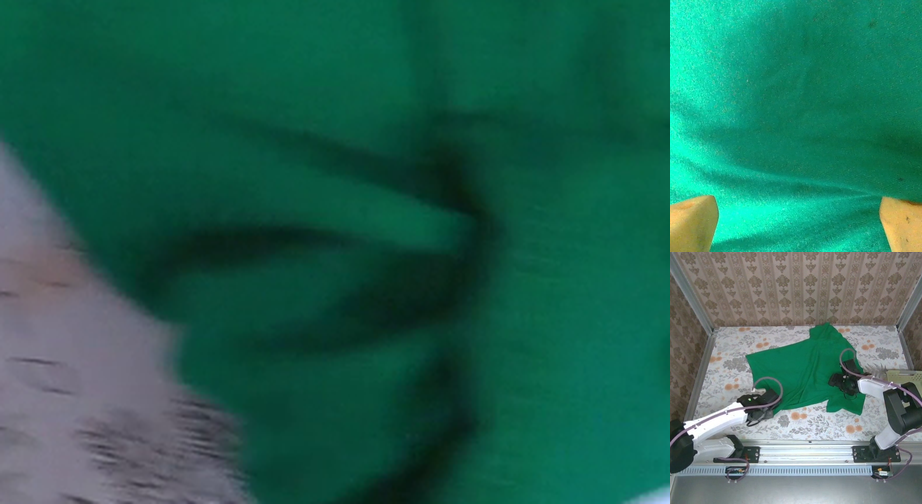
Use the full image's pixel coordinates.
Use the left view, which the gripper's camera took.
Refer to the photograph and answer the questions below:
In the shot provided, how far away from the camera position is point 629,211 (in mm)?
140

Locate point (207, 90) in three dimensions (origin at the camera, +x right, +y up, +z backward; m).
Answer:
(-0.020, 0.025, -0.140)

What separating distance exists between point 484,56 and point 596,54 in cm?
1.6

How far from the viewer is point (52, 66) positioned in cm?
13.9

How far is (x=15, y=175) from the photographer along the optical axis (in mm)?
139

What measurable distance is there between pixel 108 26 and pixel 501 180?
6.4 centimetres

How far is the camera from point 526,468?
0.443 feet

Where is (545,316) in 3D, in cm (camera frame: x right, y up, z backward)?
(3.0, -1.0, -13.7)

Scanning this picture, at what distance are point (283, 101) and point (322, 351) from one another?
38 mm

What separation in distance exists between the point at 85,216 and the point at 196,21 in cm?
3.4

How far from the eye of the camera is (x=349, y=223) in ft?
0.456

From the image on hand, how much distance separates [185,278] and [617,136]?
6.7cm

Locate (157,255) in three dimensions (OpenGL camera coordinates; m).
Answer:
(-0.028, -0.001, -0.139)

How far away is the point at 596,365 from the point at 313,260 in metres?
0.044

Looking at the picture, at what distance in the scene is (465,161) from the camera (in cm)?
14.2

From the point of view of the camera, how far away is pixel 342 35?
0.141 meters

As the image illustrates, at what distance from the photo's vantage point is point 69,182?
5.48 inches

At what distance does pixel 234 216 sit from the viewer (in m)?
0.139
